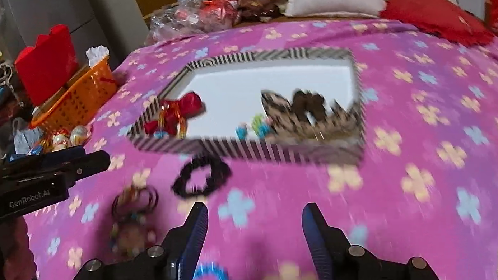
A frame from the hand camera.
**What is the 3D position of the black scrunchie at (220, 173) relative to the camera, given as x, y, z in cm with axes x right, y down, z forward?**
(-3.4, 2.3, 24.0)

